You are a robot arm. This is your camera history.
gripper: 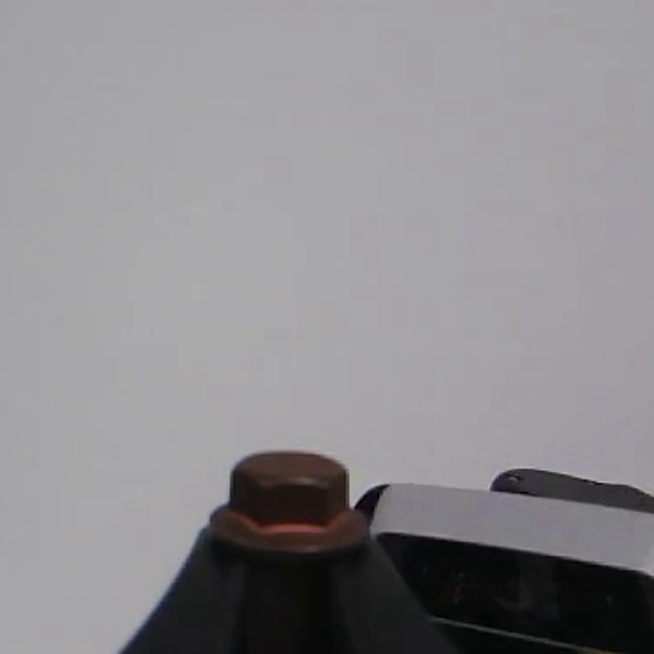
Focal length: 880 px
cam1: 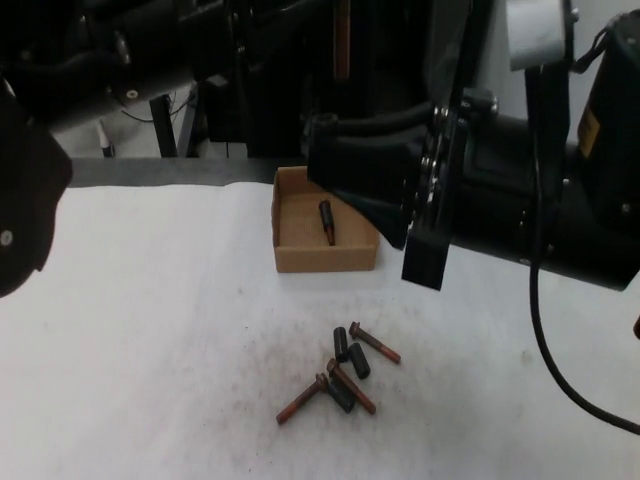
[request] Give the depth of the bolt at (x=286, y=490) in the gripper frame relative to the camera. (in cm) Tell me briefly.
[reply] That's 10.8 centimetres.
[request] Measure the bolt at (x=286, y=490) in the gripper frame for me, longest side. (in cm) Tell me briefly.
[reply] It's about 1.5 centimetres long.
